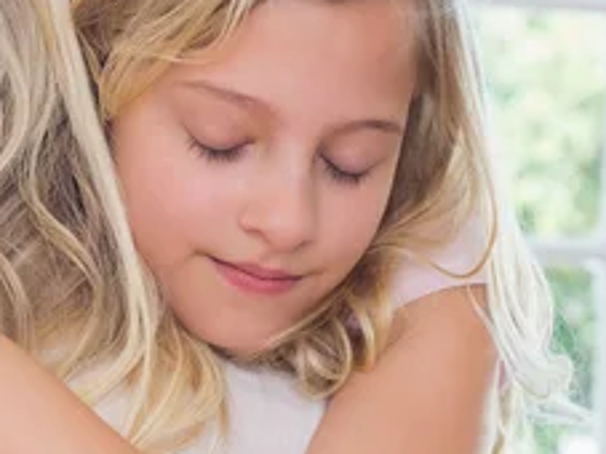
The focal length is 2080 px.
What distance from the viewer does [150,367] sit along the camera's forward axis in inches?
46.6

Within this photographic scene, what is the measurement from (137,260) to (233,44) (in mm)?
137

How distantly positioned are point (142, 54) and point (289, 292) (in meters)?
0.17

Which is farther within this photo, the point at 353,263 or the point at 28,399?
the point at 353,263

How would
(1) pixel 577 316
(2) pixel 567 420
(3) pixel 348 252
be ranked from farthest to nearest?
(1) pixel 577 316
(2) pixel 567 420
(3) pixel 348 252

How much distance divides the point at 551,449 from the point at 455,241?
1.88 metres

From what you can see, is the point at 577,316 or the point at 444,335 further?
the point at 577,316

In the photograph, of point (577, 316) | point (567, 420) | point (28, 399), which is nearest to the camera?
point (28, 399)

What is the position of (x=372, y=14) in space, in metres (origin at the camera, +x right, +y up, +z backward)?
(0.04, 0.12, -1.23)

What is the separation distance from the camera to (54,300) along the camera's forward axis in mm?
1228

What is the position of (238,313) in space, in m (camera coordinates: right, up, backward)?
(-0.04, -0.05, -1.26)

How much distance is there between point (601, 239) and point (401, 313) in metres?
1.70

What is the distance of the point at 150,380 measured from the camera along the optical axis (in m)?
1.19

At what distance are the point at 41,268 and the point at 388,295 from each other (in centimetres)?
22

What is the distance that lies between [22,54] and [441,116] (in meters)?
0.29

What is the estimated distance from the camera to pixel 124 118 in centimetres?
126

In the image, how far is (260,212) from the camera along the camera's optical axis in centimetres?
121

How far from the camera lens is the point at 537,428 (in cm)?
320

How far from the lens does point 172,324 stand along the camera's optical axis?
1.25 m

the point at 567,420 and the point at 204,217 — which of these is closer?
the point at 204,217

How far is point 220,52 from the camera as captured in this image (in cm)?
120

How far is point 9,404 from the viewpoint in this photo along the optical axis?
1.06 meters

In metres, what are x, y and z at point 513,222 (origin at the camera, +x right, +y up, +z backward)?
(0.14, 0.00, -1.41)
